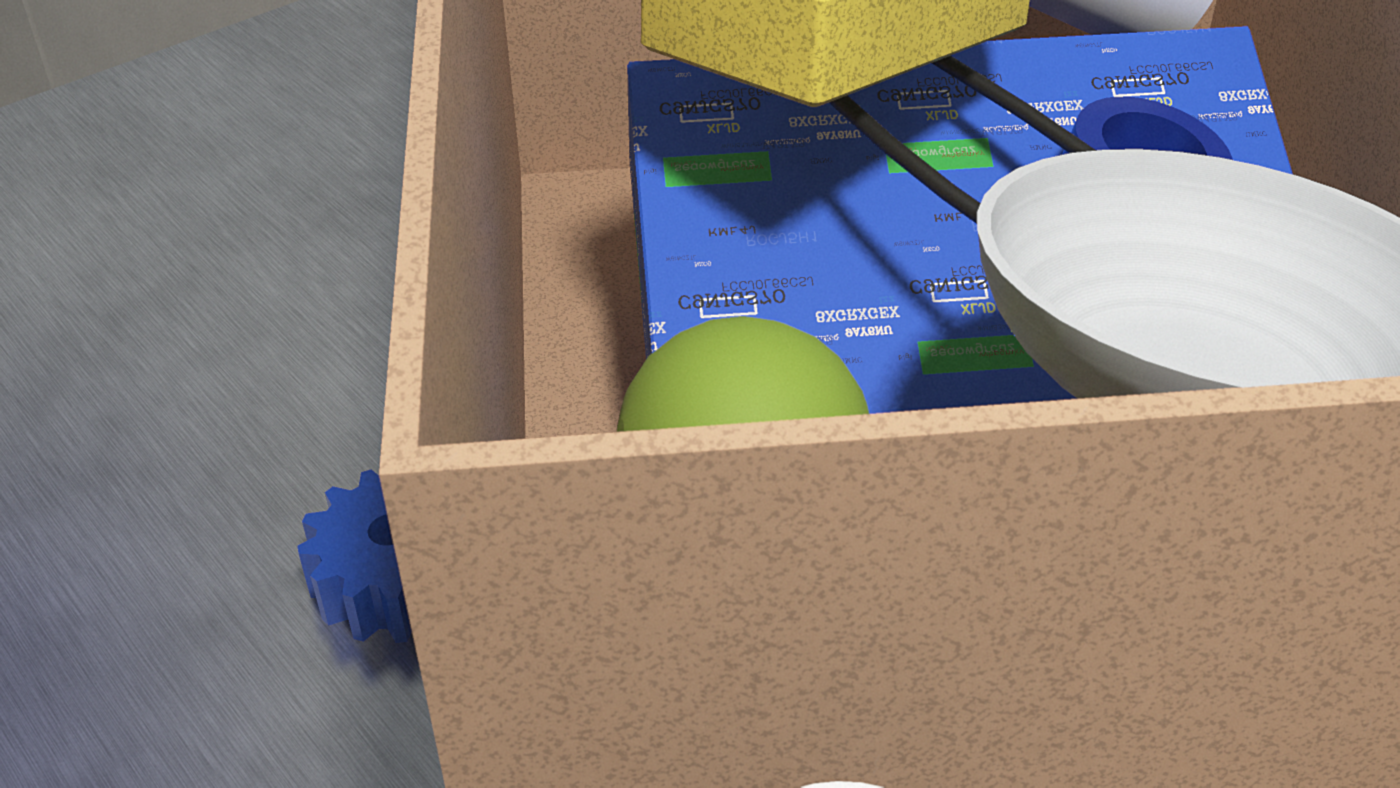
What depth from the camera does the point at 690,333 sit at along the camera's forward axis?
327 mm

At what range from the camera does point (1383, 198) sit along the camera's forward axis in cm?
51.3

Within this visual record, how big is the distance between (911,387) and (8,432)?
1.059ft

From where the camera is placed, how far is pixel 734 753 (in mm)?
277

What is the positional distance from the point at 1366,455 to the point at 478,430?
18.1 cm

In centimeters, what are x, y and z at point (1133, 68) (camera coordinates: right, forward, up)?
(14.0, 50.1, 10.5)

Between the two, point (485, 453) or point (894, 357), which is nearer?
point (485, 453)

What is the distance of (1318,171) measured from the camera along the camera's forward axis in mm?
557

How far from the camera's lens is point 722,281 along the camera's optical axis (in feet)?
1.522

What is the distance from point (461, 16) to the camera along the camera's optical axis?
376 millimetres

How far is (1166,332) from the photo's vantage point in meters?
0.371

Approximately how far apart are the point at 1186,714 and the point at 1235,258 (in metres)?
0.145

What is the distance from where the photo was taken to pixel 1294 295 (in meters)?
0.376

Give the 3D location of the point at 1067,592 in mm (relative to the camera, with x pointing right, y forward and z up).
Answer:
(61, 255, -33)

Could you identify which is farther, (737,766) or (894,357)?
(894,357)

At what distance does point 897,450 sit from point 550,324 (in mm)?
368
